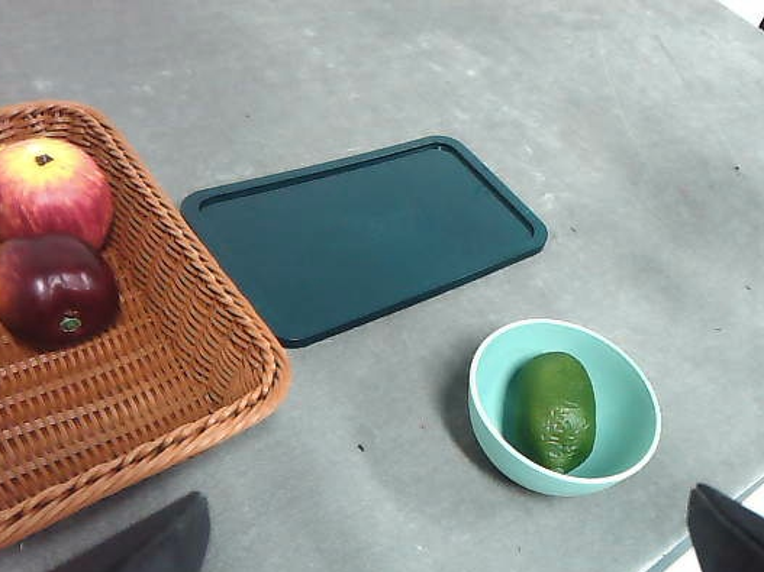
* **TCP correction for the apple seen at [48, 190] (inches):** 9.2 to the left / 0.9 up
* **fingertip distance (the dark tray seen at [361, 233]) (inches):** 16.5
* **left or right the basket seen at [167, 377]:** left
* **the purple fruit seen at [54, 287] left-right relation to gripper:** left
